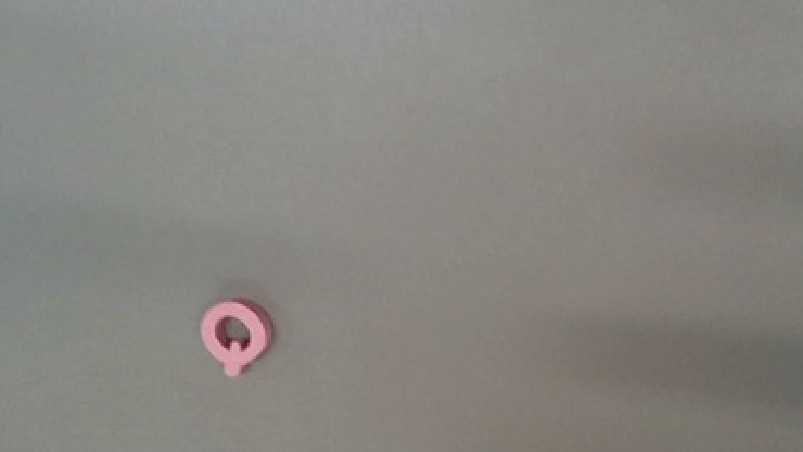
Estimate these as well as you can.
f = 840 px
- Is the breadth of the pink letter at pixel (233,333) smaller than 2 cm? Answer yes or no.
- no
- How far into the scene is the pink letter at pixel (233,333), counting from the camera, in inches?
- ~16.4 in
